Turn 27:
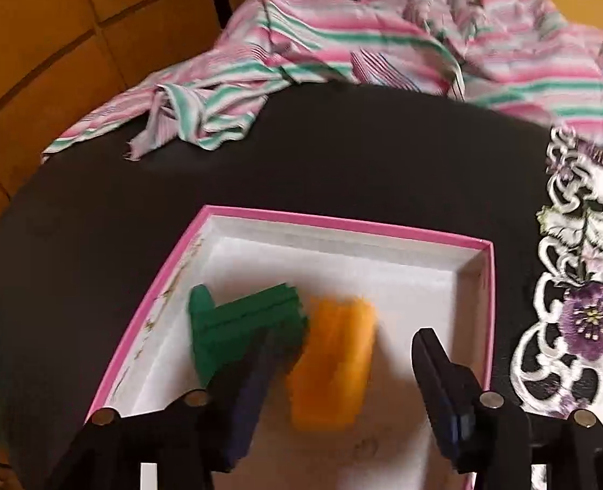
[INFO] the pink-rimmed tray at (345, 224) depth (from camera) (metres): 0.186
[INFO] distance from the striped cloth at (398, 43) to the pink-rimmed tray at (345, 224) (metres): 0.336
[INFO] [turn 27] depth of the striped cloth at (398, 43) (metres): 0.373
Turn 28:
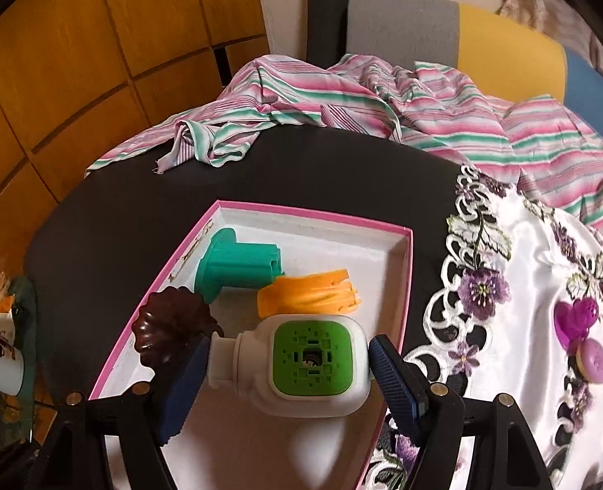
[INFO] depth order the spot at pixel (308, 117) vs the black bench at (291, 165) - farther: spot at pixel (308, 117)
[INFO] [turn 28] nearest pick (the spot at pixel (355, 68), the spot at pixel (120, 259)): spot at pixel (120, 259)
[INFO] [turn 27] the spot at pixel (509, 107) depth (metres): 0.351
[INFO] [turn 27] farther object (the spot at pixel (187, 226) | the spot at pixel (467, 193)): spot at pixel (187, 226)
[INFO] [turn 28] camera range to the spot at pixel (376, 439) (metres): 0.097
